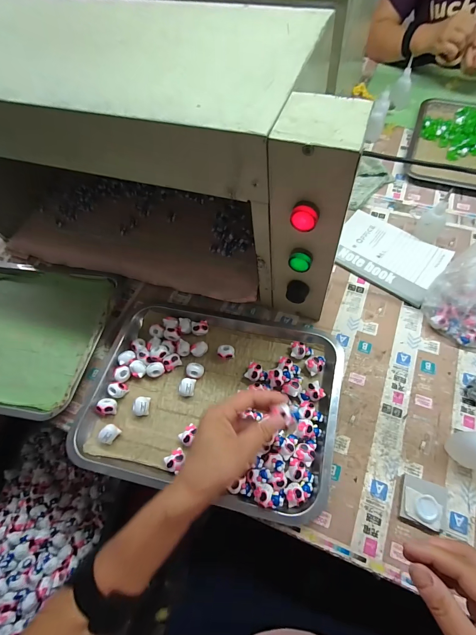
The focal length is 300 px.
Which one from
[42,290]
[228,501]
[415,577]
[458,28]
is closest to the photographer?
[415,577]

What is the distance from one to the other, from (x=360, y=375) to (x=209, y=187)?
1.073 ft

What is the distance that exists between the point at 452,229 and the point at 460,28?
0.471 metres

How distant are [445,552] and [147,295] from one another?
1.689 feet

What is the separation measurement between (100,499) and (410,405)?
57.7cm

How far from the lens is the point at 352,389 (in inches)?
16.47

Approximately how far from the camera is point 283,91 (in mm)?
298

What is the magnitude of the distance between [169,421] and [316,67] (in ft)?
1.774

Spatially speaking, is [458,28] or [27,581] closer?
[27,581]

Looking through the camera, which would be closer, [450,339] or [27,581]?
[450,339]

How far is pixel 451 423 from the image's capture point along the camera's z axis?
1.235 ft

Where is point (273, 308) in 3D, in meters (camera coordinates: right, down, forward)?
(0.062, -0.013, 0.489)

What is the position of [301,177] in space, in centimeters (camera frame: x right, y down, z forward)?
(6.3, -13.2, 28.6)

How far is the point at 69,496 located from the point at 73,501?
13mm

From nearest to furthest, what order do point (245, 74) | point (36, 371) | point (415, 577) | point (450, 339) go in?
1. point (415, 577)
2. point (245, 74)
3. point (450, 339)
4. point (36, 371)

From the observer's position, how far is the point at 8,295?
1.876ft

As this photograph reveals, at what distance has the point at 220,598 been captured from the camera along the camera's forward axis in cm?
42.0

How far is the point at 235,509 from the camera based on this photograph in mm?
350

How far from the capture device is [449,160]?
625 millimetres

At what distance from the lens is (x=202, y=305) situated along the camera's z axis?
0.518 metres

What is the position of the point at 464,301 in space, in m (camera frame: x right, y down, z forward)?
(0.350, -0.023, 0.428)

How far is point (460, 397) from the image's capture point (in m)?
0.391
